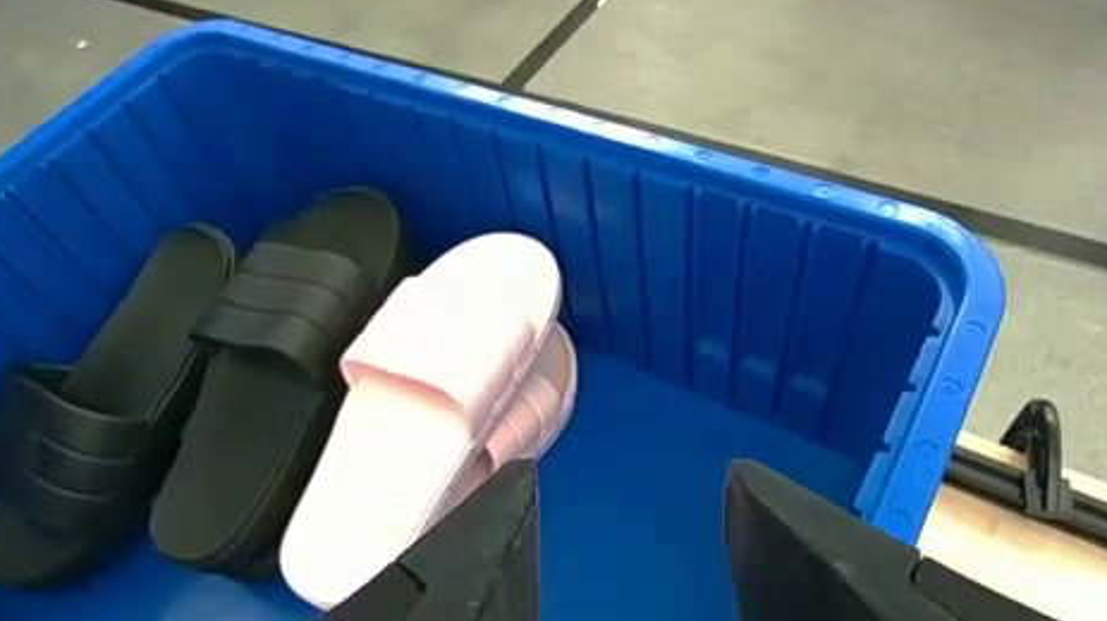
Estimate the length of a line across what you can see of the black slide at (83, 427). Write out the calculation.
Actual span ≈ 22.6 cm
Edge pixels: (26, 583), (144, 265)
Span in pixels = √((144 − 26)² + (583 − 265)²) = 339 px
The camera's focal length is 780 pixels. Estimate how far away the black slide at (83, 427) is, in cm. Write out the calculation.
Distance from the camera = focal length × actual span ÷ span in pixels = 780 × 22.6 ÷ 339 = 52.0 cm
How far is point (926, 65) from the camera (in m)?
2.08
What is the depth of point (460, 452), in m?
0.45
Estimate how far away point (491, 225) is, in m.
0.53
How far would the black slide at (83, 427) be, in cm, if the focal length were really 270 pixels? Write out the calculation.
Distance from the camera = focal length × actual span ÷ span in pixels = 270 × 22.6 ÷ 339 = 18.0 cm
